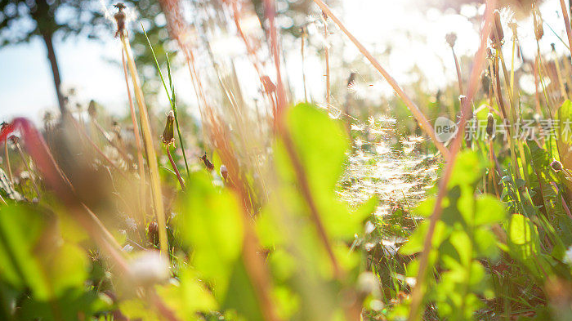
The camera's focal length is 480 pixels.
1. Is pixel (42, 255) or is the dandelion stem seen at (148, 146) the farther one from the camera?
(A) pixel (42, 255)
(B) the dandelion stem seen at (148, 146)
B
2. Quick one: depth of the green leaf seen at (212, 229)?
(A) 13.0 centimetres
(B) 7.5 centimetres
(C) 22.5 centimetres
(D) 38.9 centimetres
C
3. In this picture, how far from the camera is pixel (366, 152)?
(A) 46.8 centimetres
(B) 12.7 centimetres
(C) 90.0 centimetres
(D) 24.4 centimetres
A
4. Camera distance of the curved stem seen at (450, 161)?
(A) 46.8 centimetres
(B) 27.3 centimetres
B
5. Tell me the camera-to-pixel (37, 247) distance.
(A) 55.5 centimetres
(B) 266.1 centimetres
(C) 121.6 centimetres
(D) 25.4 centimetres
D
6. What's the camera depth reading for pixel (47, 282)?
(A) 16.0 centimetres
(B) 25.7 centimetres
B
